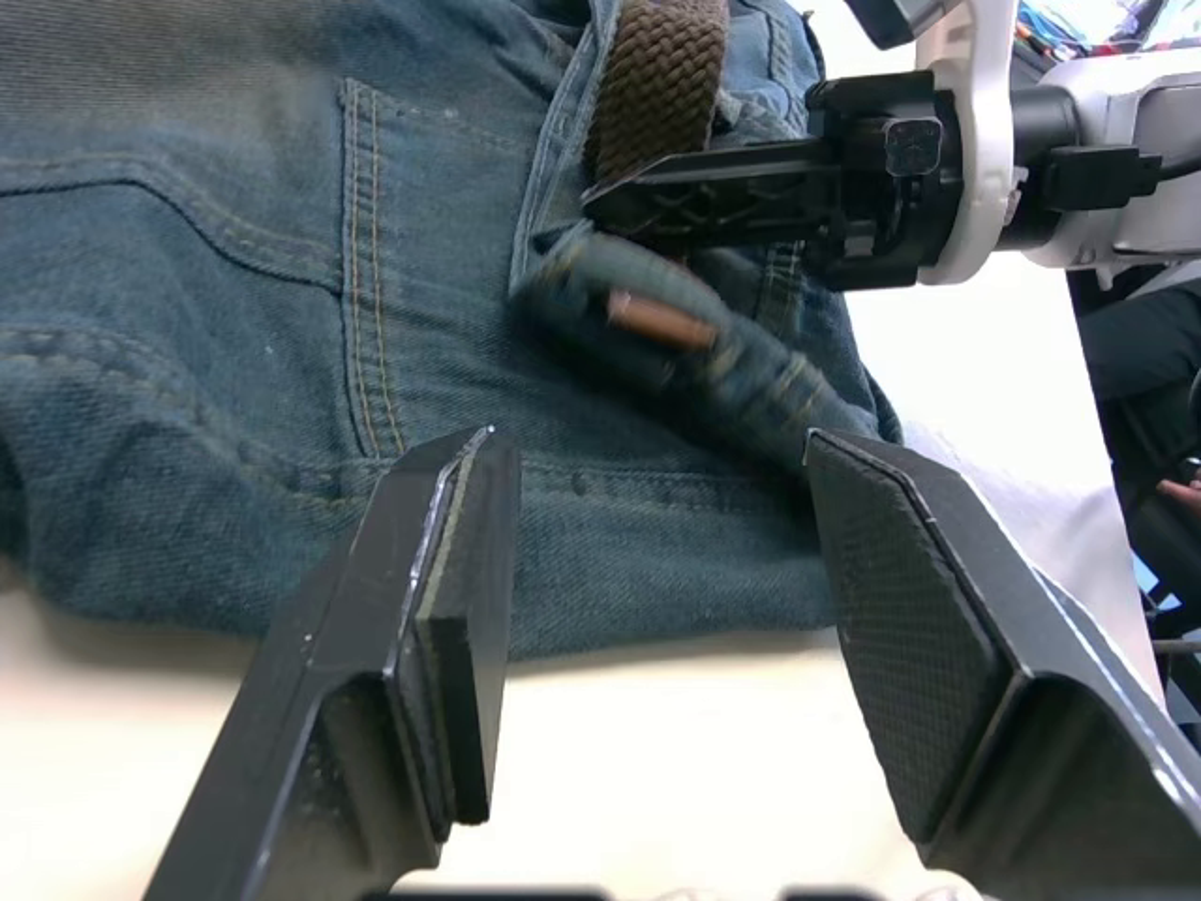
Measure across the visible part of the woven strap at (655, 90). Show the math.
Actual size ~ 3.4 cm
Edges: (603, 78), (713, 103)
Size in pixels = sqrt((713 - 603)**2 + (103 - 78)**2) = 113 px
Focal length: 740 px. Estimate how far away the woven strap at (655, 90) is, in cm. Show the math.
Depth = focal length * actual size / size in pixels = 740 * 3.4 / 113 = 22.3 cm
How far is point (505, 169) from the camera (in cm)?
23.8
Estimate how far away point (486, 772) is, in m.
0.067
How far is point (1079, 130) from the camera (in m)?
0.203
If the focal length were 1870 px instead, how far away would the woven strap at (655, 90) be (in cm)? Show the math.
Depth = focal length * actual size / size in pixels = 1870 * 3.4 / 113 = 56.3 cm
